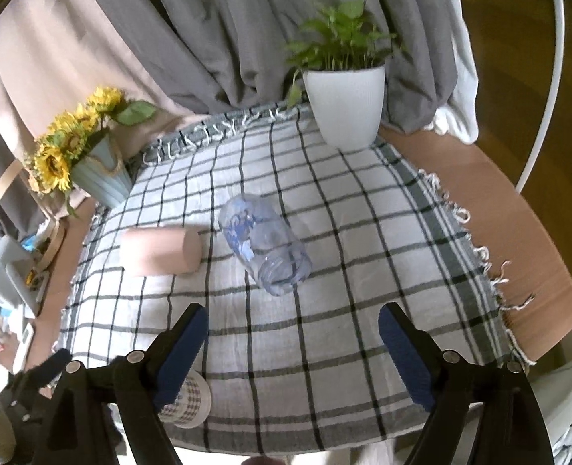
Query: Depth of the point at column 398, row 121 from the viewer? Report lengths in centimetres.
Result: 42.5 cm
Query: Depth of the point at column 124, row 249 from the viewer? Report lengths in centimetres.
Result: 28.7 cm
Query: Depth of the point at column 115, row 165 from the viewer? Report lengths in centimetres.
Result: 44.8 cm
